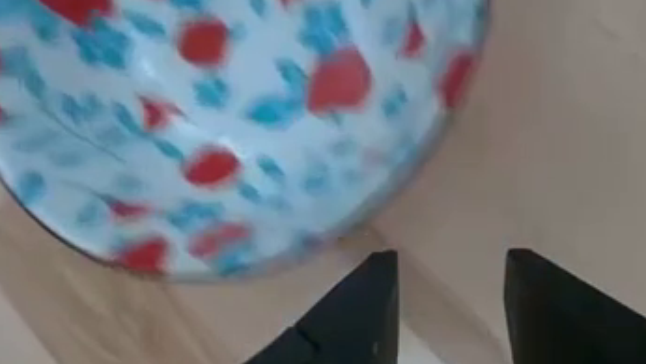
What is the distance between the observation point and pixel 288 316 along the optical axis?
0.173 metres

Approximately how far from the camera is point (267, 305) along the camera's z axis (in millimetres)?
175

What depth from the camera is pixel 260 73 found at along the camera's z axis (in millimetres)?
170

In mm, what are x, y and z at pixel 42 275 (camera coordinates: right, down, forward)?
(-88, 29, 204)

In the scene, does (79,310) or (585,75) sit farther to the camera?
(79,310)

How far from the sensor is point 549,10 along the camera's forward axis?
0.151 m

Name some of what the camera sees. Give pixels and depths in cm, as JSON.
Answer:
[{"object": "lone speckled bowl", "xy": [204, 40], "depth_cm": 17.4}]

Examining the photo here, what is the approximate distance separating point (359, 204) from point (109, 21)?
0.098 meters

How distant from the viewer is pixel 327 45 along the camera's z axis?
0.163 m

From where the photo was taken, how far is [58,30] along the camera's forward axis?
159 mm

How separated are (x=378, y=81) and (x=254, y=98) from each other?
36 millimetres

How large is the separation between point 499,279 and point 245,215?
6.7 centimetres

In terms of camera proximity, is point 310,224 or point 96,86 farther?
point 96,86

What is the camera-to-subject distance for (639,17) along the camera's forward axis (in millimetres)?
143

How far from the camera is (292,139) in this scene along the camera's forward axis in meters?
0.162

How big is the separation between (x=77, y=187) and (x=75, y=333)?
0.077m

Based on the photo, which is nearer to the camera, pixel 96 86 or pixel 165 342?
pixel 96 86

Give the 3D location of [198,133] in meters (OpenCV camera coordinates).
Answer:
(-0.033, -0.013, 0.169)
